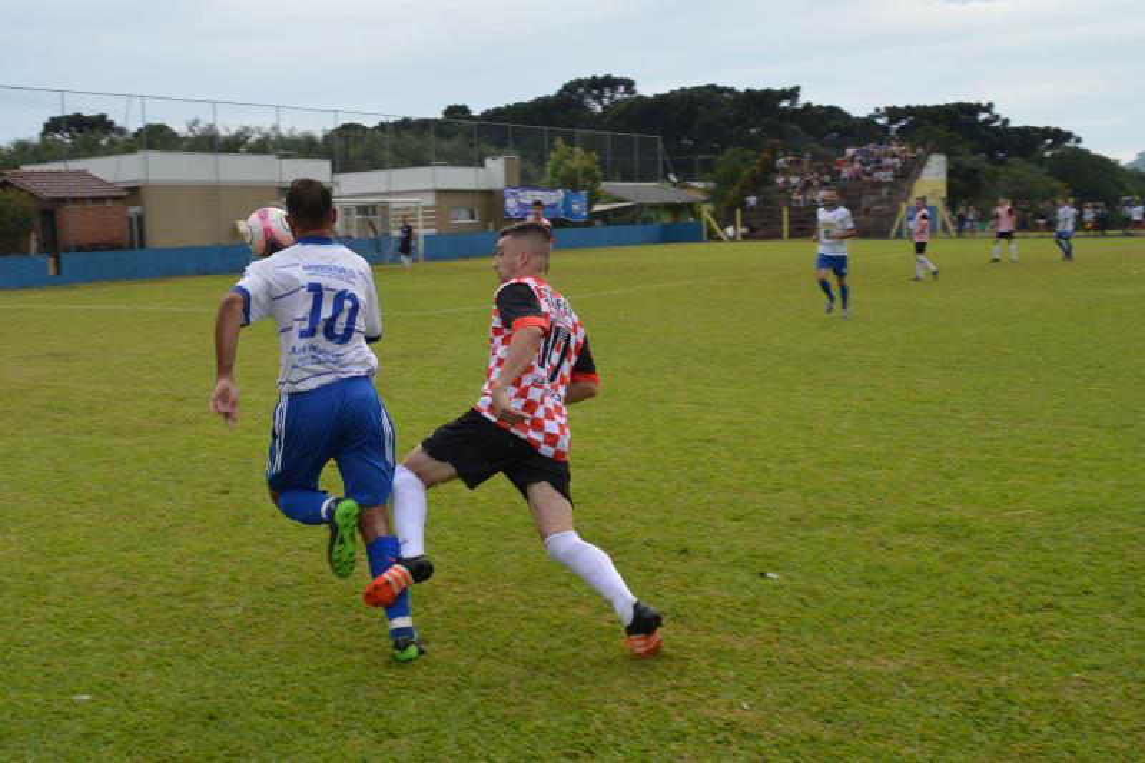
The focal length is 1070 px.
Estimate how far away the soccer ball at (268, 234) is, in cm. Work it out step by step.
Edges: (261, 207), (274, 253)
Physical size ≈ 19.9 cm
Size in pixels = sqrt((274 - 261)^2 + (253 - 207)^2) = 48 px
Depth = focal length * physical size / size in pixels = 1070 * 19.9 / 48 = 443.6 cm
